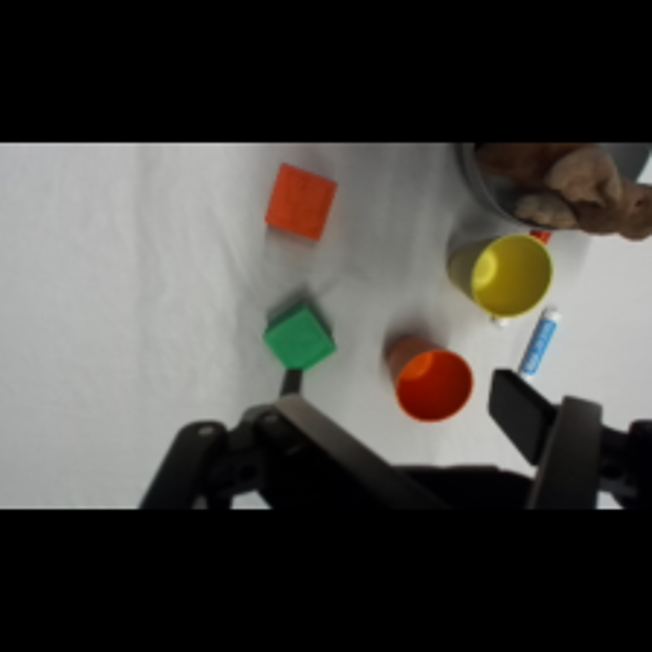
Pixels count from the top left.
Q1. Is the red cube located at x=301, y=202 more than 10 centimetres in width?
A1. no

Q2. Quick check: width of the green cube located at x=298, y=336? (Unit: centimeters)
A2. 6.4 centimetres wide.

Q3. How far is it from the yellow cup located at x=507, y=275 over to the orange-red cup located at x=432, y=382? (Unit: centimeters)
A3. Approximately 14.9 centimetres.

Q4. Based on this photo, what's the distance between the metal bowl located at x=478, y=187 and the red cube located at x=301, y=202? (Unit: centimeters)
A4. ~17.5 centimetres

